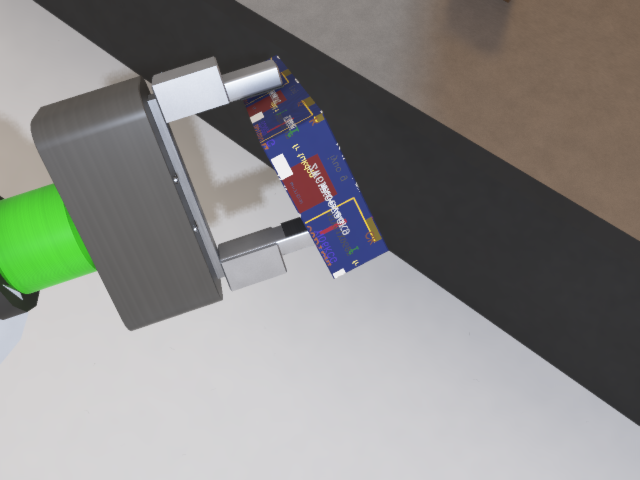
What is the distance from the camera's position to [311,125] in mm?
332

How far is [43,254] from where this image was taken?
38.7 centimetres

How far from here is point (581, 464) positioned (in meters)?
0.61

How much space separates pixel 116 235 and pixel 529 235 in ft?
1.07

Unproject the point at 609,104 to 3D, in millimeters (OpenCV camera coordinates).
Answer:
(791, -370, 1804)

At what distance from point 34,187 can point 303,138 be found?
57.1 centimetres

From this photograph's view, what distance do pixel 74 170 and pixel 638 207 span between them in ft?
5.14

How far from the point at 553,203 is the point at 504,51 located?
1.55 meters

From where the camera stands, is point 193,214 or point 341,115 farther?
point 341,115

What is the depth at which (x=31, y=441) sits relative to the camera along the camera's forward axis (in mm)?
641

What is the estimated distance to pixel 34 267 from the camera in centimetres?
38.9

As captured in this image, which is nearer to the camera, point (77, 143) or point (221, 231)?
point (77, 143)

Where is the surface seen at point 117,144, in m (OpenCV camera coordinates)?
(-0.113, -0.053, 0.369)

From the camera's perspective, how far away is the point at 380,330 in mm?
688

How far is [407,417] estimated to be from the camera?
2.103 feet

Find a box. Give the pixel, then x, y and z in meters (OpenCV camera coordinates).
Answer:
(315, 174), at (-0.002, -0.034, 0.343)

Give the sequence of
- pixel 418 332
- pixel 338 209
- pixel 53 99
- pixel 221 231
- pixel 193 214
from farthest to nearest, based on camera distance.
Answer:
1. pixel 53 99
2. pixel 221 231
3. pixel 418 332
4. pixel 193 214
5. pixel 338 209

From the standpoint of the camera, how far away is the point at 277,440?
0.63 meters
